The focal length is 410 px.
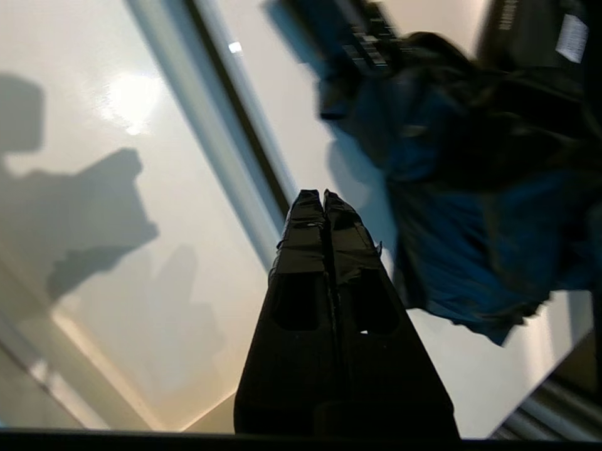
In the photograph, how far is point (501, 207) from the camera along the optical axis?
0.619 ft

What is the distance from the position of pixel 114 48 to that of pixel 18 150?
0.103 m

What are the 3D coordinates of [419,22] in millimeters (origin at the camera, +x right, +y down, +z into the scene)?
(80, -137, 275)

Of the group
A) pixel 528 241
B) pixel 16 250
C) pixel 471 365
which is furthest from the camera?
pixel 471 365

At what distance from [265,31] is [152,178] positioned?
164mm

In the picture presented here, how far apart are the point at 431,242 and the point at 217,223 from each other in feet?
0.623

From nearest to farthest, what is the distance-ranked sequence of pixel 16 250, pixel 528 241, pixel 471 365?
pixel 528 241, pixel 16 250, pixel 471 365

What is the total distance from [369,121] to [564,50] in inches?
7.32

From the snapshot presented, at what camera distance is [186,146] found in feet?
1.108

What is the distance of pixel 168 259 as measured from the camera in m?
0.353

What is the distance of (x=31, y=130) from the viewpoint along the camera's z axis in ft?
0.926

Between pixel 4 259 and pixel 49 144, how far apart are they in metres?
0.092

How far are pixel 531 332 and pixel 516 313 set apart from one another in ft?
0.626

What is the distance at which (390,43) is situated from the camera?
8.56 inches

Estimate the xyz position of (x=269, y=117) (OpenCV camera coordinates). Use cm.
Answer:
(-1.9, -6.4, 23.8)

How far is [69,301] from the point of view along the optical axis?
0.321 m

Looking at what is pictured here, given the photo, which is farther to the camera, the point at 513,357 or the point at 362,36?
the point at 513,357

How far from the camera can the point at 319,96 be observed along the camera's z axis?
24.9 cm

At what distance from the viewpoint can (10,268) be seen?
29.2cm

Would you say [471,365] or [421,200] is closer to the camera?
[421,200]

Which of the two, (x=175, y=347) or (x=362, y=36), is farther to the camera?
(x=175, y=347)

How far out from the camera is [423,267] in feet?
0.946

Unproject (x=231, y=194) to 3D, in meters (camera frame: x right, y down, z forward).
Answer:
(-0.063, -0.028, 0.365)
